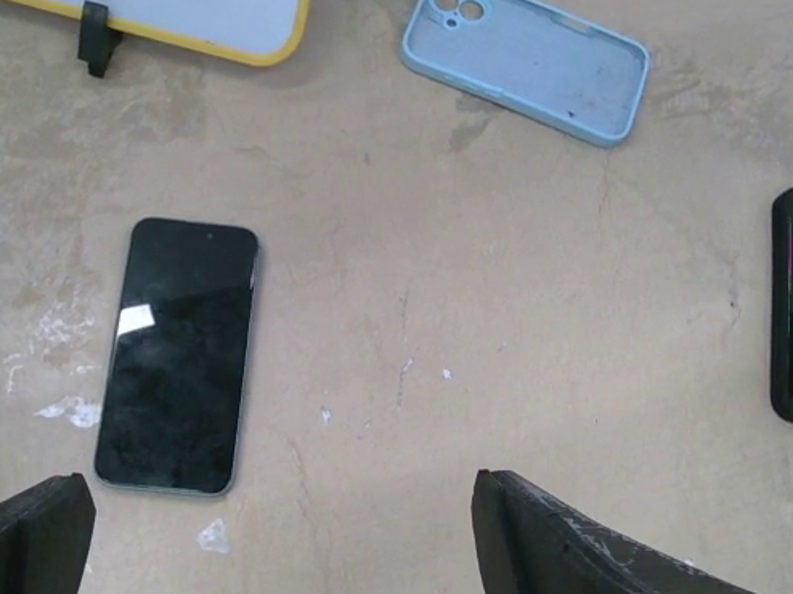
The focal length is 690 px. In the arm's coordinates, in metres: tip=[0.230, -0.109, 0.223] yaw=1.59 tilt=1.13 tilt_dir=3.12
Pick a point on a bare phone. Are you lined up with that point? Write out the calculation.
Bare phone: pixel (177, 357)
Where the gripper would land if lowered straight down: (264, 540)
Error right in the image: about -0.048 m
Error up in the image: about 0.092 m
Image right, in the arm's axes = (cos(yaw), sin(yaw)) = (cos(1.59), sin(1.59)) = (-0.019, 1.000)
Image up, in the arm's axes = (-sin(yaw), cos(yaw)) = (-1.000, -0.019)
Move = error right * image right + error up * image up = -0.048 * (-0.019, 1.000) + 0.092 * (-1.000, -0.019) = (-0.091, -0.050) m
Goal = tip + move = (0.230, -0.109) + (-0.091, -0.050) = (0.139, -0.159) m
Length of the move = sqrt((-0.091)^2 + (-0.050)^2) = 0.104 m
Lined up (within 0.02 m)? 0.104 >= 0.02, so no
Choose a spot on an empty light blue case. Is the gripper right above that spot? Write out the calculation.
Empty light blue case: pixel (525, 56)
Where the gripper would land if lowered straight down: (264, 540)
Error right in the image: about 0.157 m
Error up in the image: about 0.296 m
Image right, in the arm's axes = (cos(yaw), sin(yaw)) = (cos(1.59), sin(1.59)) = (-0.019, 1.000)
Image up, in the arm's axes = (-sin(yaw), cos(yaw)) = (-1.000, -0.019)
Move = error right * image right + error up * image up = 0.157 * (-0.019, 1.000) + 0.296 * (-1.000, -0.019) = (-0.299, 0.151) m
Goal = tip + move = (0.230, -0.109) + (-0.299, 0.151) = (-0.069, 0.042) m
Length of the move = sqrt((-0.299)^2 + 0.151^2) = 0.335 m
Lined up (within 0.02 m)? 0.335 >= 0.02, so no
